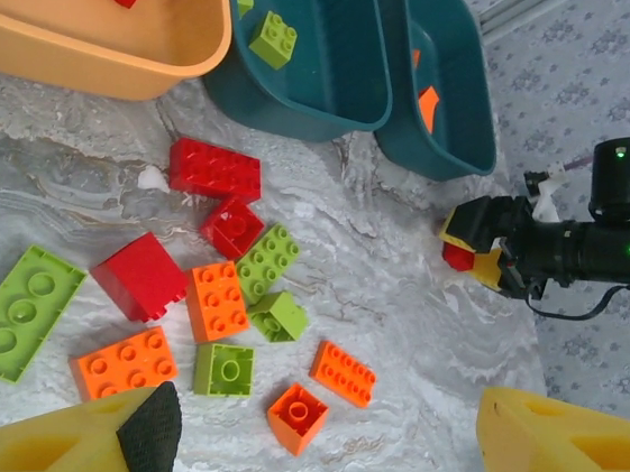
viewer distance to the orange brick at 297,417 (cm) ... 31.5
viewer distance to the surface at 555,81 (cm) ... 73.8
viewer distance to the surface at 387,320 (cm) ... 42.6
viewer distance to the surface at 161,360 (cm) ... 25.2
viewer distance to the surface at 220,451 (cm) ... 28.4
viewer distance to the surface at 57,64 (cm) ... 22.9
